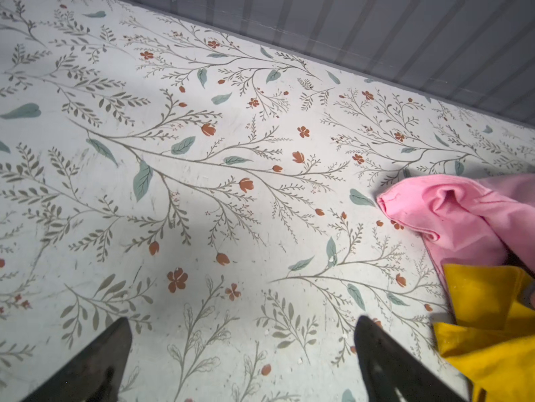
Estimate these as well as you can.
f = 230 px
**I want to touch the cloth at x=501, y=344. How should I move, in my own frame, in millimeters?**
I'd say 203 mm right, 84 mm down and 46 mm forward.

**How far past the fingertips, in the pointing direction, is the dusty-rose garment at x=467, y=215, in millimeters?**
About 141 mm along the axis.

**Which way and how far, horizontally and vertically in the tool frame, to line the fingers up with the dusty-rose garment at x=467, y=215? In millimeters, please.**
The alignment correction needed for the dusty-rose garment at x=467, y=215 in the end effector's frame is 241 mm right and 31 mm down.

